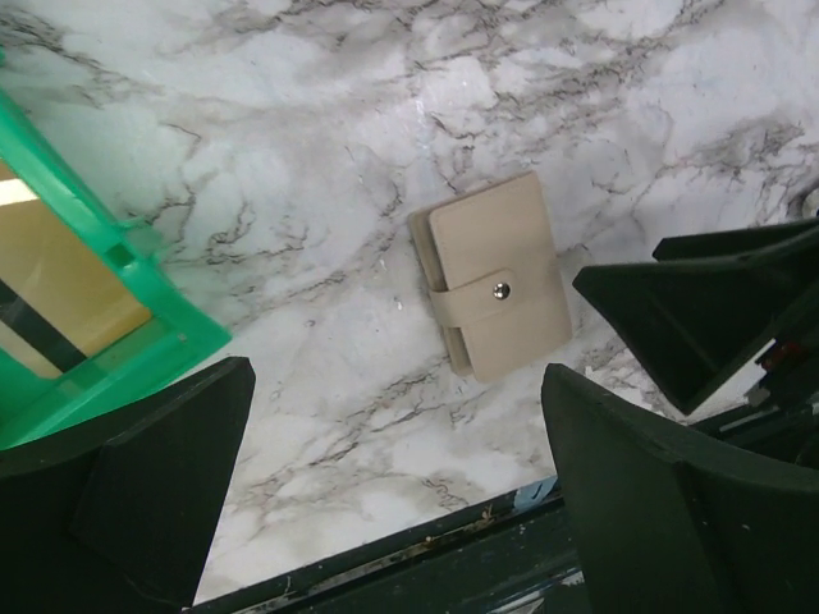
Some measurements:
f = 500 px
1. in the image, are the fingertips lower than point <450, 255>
Yes.
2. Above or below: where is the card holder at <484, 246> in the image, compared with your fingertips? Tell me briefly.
In the image, the card holder at <484, 246> is above the fingertips.
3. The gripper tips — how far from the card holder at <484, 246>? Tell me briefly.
Approximately 145 mm.
